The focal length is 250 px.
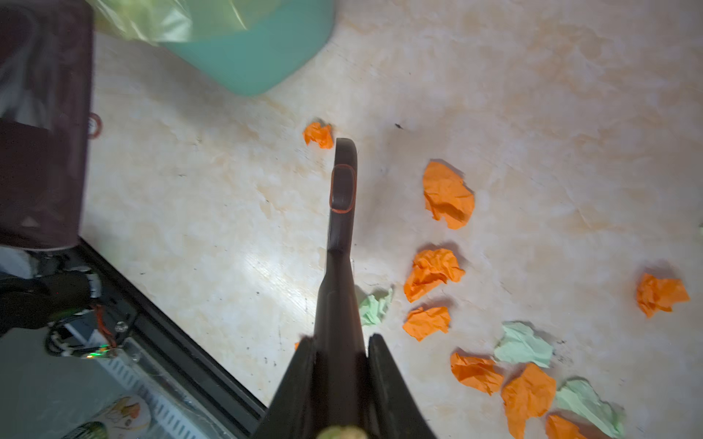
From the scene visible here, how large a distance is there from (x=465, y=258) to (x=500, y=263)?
4.1 cm

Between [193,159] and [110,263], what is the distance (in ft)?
0.723

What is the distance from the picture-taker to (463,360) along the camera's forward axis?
0.995 feet

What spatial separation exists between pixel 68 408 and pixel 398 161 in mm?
649

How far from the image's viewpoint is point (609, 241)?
0.935 ft

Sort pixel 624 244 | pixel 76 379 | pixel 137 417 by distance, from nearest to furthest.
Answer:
pixel 624 244
pixel 137 417
pixel 76 379

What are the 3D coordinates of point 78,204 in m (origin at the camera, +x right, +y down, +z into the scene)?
(-0.202, -0.003, 0.190)

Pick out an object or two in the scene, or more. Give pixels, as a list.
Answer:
- dark brush (342, 228)

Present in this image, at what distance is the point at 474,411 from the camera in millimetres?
308

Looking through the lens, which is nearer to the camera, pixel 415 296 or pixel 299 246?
pixel 415 296

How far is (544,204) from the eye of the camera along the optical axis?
0.974 ft

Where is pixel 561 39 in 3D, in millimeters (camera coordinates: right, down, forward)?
(265, -191, 295)

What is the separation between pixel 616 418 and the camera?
0.910 ft

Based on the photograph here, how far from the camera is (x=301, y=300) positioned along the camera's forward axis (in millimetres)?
346

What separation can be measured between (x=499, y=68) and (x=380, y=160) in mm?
179

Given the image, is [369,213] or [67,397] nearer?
[369,213]

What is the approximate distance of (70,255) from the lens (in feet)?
1.326

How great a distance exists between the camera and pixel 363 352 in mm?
81
